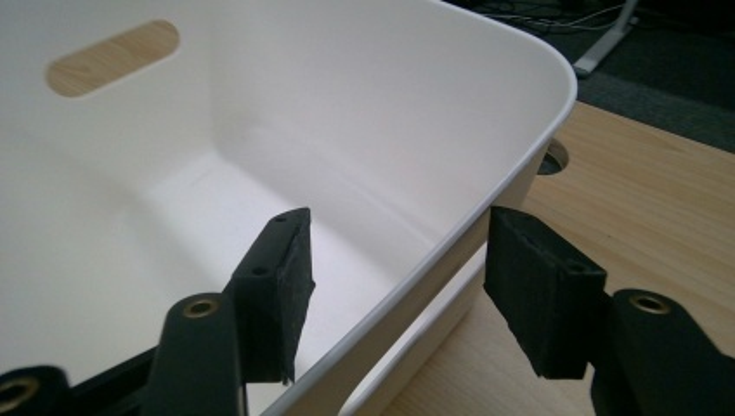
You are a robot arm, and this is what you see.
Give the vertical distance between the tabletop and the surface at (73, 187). 1.5in
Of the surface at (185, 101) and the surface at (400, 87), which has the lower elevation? The surface at (185, 101)
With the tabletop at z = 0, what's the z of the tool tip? 5.1in
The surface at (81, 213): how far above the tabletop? 0.9in
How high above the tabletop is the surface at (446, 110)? 3.2in
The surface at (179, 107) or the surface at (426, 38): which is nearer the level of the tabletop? The surface at (179, 107)
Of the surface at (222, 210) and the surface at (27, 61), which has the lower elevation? The surface at (222, 210)
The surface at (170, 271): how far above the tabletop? 0.0in
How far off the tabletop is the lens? 8.7in
